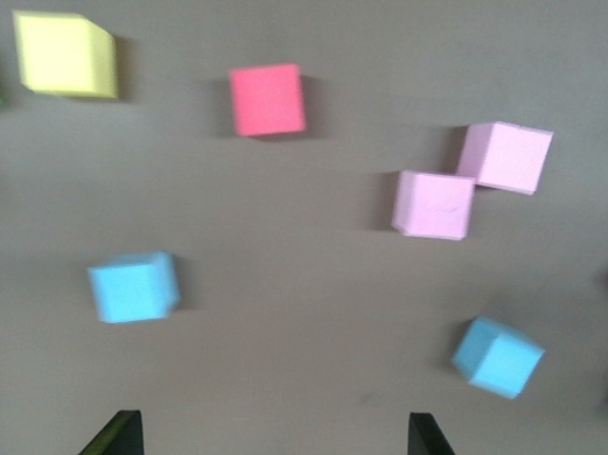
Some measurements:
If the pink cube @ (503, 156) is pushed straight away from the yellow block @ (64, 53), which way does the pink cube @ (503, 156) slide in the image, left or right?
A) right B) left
A)
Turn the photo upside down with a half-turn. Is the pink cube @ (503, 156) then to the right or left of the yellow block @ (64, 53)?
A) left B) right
A)
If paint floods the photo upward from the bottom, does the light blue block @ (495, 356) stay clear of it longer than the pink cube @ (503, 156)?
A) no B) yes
A)
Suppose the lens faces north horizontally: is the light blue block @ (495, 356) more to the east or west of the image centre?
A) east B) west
A)
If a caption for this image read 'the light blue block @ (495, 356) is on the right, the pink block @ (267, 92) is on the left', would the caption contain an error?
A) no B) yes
A)
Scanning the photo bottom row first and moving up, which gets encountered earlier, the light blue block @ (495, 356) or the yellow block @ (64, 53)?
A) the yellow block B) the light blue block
B)
